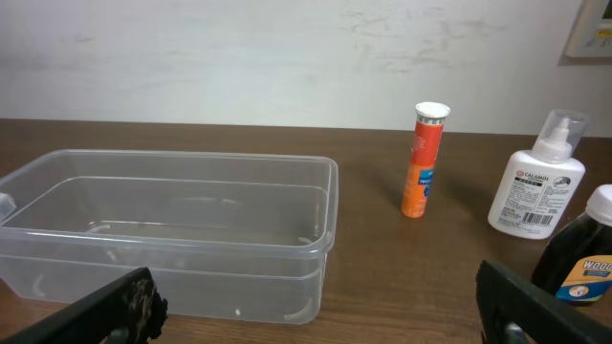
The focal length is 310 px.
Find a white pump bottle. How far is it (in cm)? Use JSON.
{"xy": [537, 188], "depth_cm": 30.8}
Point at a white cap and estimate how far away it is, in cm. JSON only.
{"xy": [601, 204], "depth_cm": 22.8}
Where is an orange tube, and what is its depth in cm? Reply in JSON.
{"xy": [422, 161], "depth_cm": 34.1}
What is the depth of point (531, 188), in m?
0.311
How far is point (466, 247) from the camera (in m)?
0.337
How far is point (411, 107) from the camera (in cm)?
59.1
